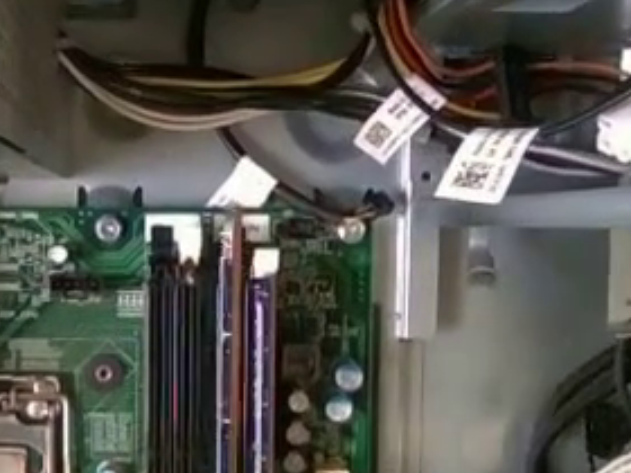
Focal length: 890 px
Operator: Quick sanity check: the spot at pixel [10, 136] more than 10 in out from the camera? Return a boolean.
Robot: False
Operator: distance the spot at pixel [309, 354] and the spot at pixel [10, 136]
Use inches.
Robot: 5.2 in
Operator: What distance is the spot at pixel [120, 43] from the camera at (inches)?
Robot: 10.5 in
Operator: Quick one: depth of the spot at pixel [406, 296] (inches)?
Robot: 11.1 in
